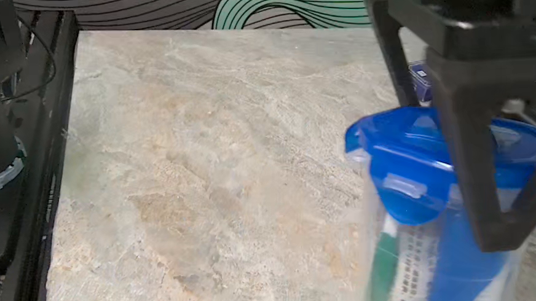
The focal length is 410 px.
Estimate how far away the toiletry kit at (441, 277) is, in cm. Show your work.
True span ≈ 6.1 cm
Edges: (367, 281), (516, 274)
Span in pixels = sqrt((516 - 367)^2 + (281 - 274)^2) = 149 px
Depth = focal length * true span / span in pixels = 410 * 6.1 / 149 = 16.8 cm
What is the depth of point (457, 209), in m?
0.151
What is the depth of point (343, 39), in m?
0.672
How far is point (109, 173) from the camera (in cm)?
38.9
